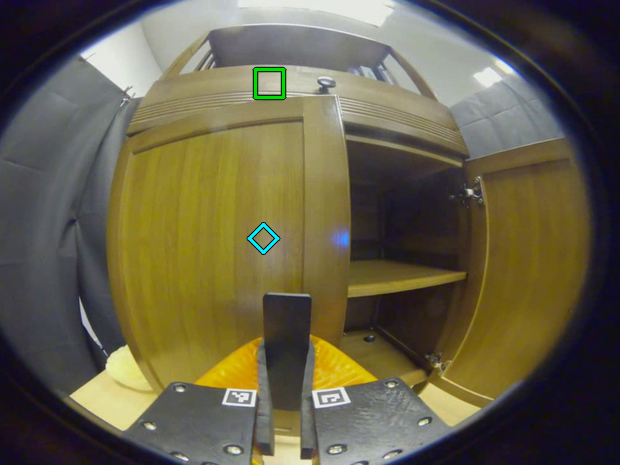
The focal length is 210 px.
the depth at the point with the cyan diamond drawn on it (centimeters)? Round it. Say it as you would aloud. Seventeen centimetres.
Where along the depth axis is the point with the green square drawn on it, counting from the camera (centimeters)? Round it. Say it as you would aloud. Twenty-five centimetres.
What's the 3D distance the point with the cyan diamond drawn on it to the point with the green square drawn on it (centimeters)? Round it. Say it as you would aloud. Twenty-nine centimetres.
